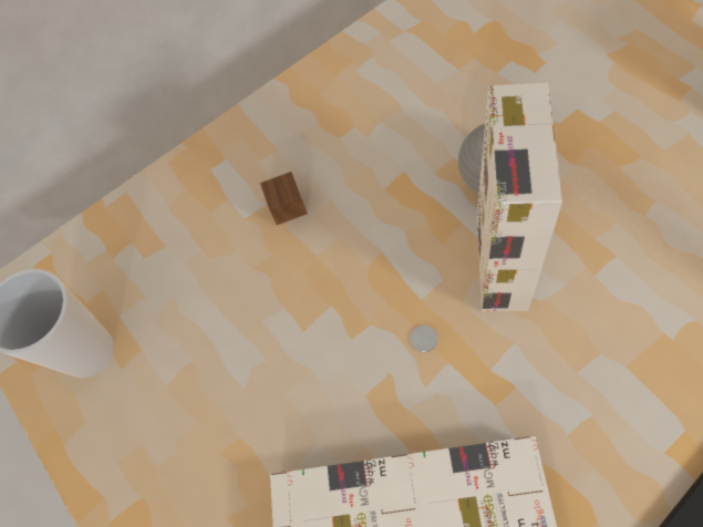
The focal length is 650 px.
**Question:** How far away from the viewer does the box at (516,194) sit, in inches? Round it.
**Answer:** Roughly 15 inches.

**Question:** Check: the cube at (283,198) nearer than 30 inches to camera?
**Answer:** yes

**Question:** Who's closer to the camera, the point at (278,157) or the coin at (423,339)?
**Answer:** The coin at (423,339) is closer to the camera.

**Question:** Tell me by how much the point at (9,524) is farther from the camera than the point at (545,124). In inches, please. Round it.
**Answer:** Depth difference is 31 inches.

**Question:** what is distance between the box at (516,194) and the cube at (283,198)
In inches, please. Round it.
**Answer:** Roughly 10 inches in a straight line.

**Question:** Any idea how far the coin at (423,339) is from the point at (545,124), in inches? Round it.
**Answer:** Somewhere around 8 inches.

**Question:** What's the range from the camera to the point at (83,316), in inches? Round it.
**Answer:** I'd say 20 inches.

**Question:** What distance is the point at (457,520) from the camera at, in inches? Round it.
**Answer:** Approximately 18 inches.

